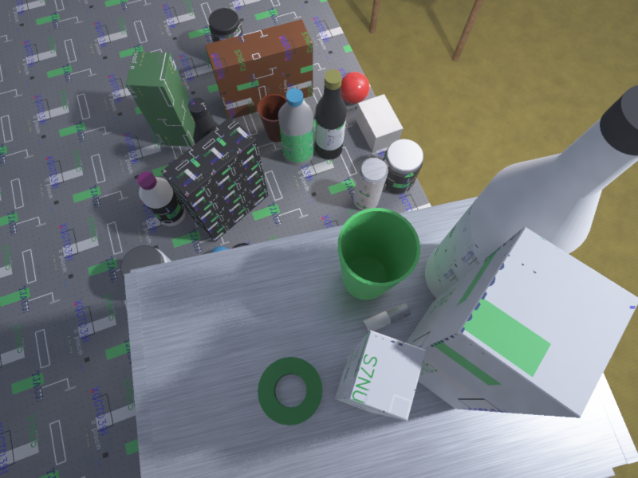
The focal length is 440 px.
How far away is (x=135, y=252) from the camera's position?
77.4 cm

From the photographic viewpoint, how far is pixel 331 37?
108.2cm

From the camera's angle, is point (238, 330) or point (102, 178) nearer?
point (238, 330)

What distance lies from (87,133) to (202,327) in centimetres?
72.2

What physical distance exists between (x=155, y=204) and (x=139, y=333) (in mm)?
393

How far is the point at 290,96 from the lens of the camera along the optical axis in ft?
2.58

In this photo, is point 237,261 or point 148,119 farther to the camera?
point 148,119

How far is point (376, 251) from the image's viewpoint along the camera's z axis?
1.567 feet

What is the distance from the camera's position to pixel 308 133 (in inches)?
33.77

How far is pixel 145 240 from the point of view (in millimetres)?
897

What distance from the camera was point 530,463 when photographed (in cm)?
43.0

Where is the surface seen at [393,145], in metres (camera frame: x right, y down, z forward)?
(0.146, -0.183, 0.862)

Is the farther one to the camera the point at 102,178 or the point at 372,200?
the point at 102,178

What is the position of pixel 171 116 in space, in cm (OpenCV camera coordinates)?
(-29.0, -24.1, 87.0)

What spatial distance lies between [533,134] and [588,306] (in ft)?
5.67

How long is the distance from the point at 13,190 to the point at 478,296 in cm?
100.5

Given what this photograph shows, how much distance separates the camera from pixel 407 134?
1.76 m
